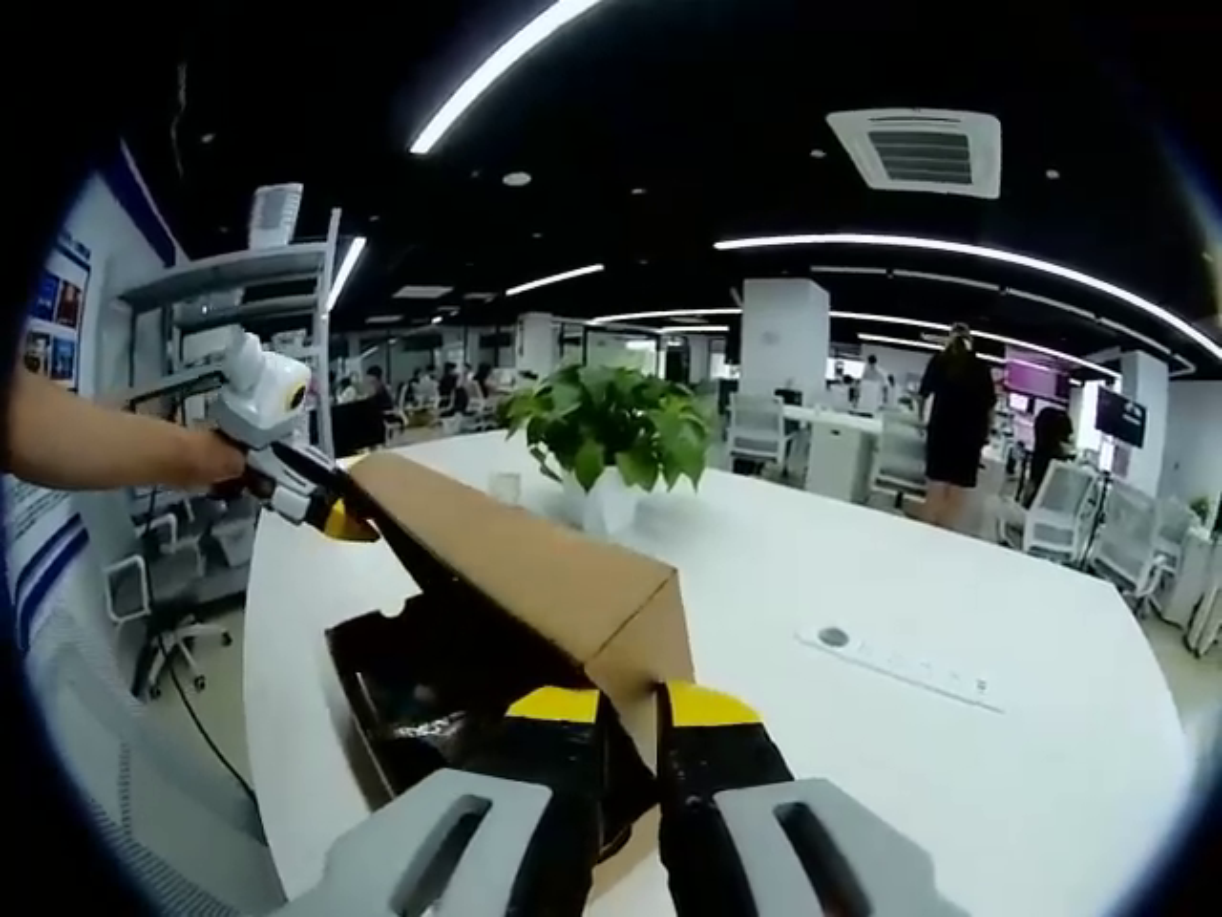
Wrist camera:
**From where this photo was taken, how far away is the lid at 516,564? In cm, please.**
about 13 centimetres

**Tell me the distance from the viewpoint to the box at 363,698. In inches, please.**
about 10 inches

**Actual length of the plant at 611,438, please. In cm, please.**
about 38 centimetres

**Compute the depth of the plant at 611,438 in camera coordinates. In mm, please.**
about 640 millimetres

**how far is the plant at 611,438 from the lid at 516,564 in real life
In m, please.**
about 0.52 metres

